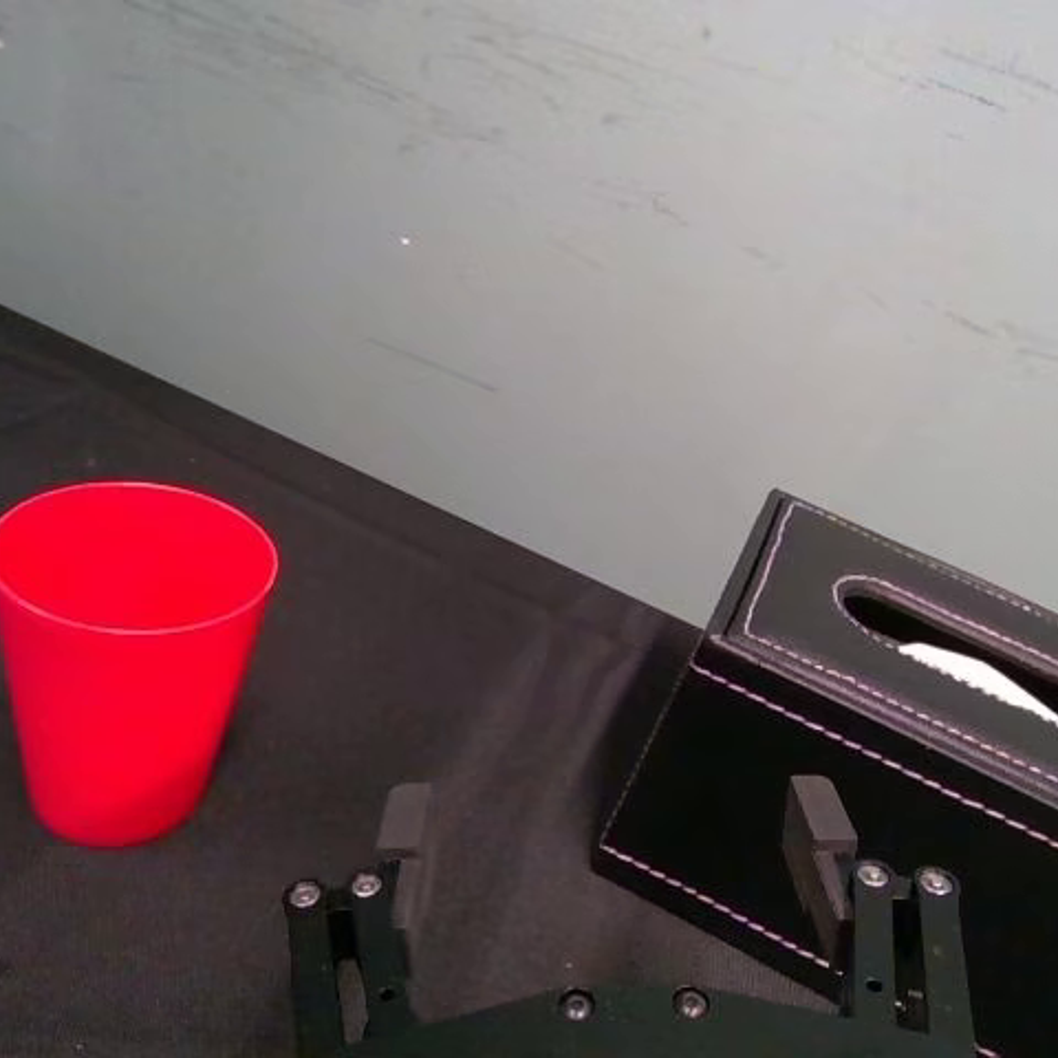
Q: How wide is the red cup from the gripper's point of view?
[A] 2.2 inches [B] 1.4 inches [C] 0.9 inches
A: [A]
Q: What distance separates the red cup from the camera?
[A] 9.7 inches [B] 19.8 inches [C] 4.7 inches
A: [A]
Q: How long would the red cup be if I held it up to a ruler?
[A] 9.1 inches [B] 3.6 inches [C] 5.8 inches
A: [B]
